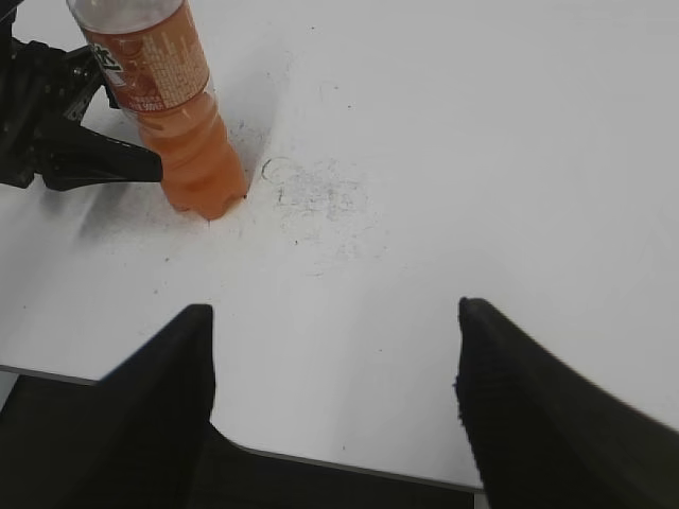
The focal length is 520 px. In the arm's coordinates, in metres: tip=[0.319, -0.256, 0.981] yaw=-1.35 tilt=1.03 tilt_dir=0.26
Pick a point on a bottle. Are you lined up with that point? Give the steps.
Bottle: at (144, 42)
Going straight down, the gripper lands at: (358, 490)
Gap right in the picture ≈ -0.099 m
Gap up in the picture ≈ 0.187 m
Picture right, in the arm's axes = (cos(yaw), sin(yaw)) = (cos(-1.35), sin(-1.35)) = (0.219, -0.976)
Picture up, in the arm's axes = (-sin(yaw), cos(yaw)) = (0.976, 0.219)
Move = gap right × picture right + gap up × picture up = -0.099 × (0.219, -0.976) + 0.187 × (0.976, 0.219) = (0.161, 0.138) m
Target = tip + move = (0.319, -0.256) + (0.161, 0.138) = (0.480, -0.118) m
Distance to move = √(0.161² + 0.138²) = 0.212 m
Lined up (within 0.02 m)? 0.212 ≥ 0.02, so no
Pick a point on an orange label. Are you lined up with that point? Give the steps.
Orange label: at (154, 68)
Going straight down, the gripper lands at: (358, 490)
Gap right in the picture ≈ -0.100 m
Gap up in the picture ≈ 0.186 m
Picture right, in the arm's axes = (cos(yaw), sin(yaw)) = (cos(-1.35), sin(-1.35)) = (0.219, -0.976)
Picture up, in the arm's axes = (-sin(yaw), cos(yaw)) = (0.976, 0.219)
Move = gap right × picture right + gap up × picture up = -0.100 × (0.219, -0.976) + 0.186 × (0.976, 0.219) = (0.160, 0.138) m
Target = tip + move = (0.319, -0.256) + (0.160, 0.138) = (0.479, -0.118) m
Distance to move = √(0.160² + 0.138²) = 0.211 m
Lined up (within 0.02 m)? 0.211 ≥ 0.02, so no
